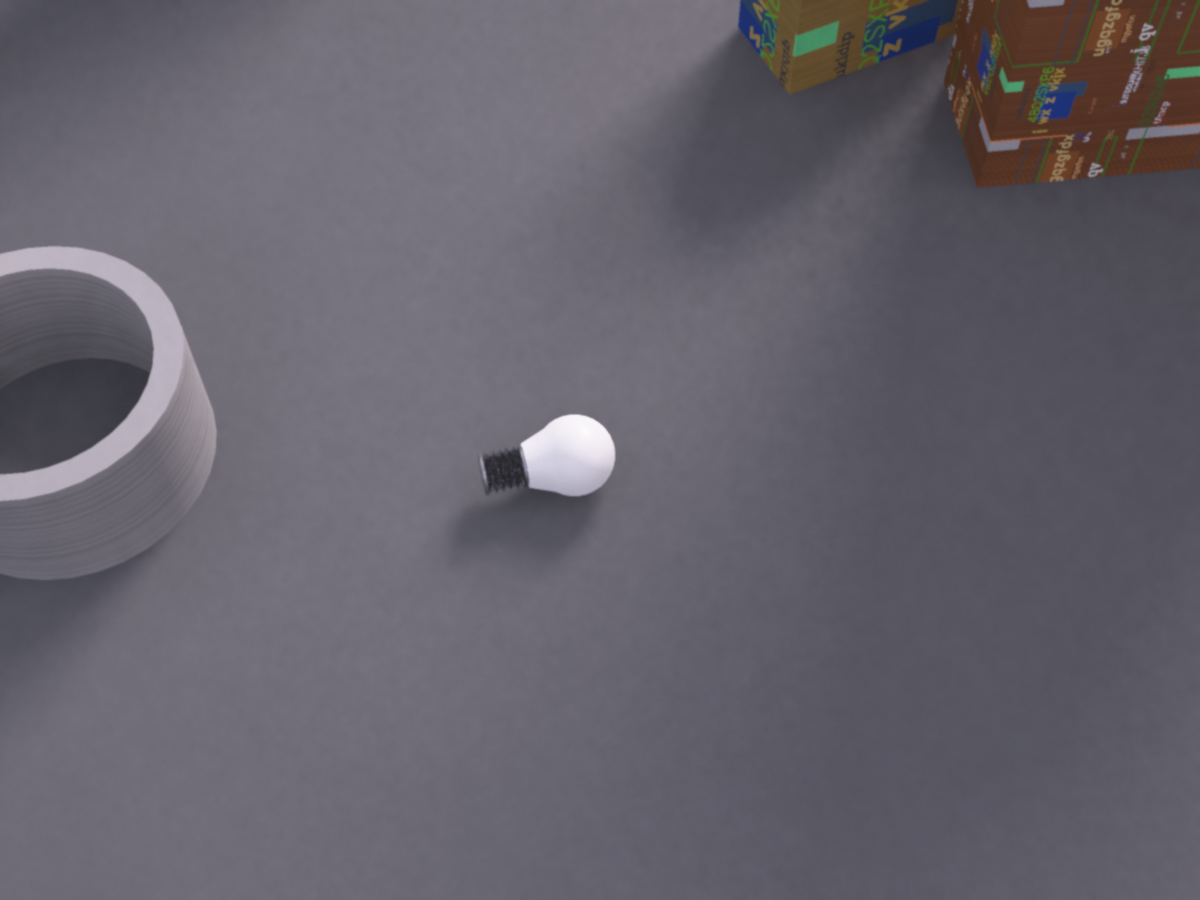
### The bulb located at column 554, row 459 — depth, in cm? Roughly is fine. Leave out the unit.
49

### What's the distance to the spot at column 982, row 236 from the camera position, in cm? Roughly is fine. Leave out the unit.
56

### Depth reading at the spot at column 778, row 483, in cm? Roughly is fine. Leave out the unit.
51

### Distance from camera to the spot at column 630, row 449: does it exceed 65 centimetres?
No

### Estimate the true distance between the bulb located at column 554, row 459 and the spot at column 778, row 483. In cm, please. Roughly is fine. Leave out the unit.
7

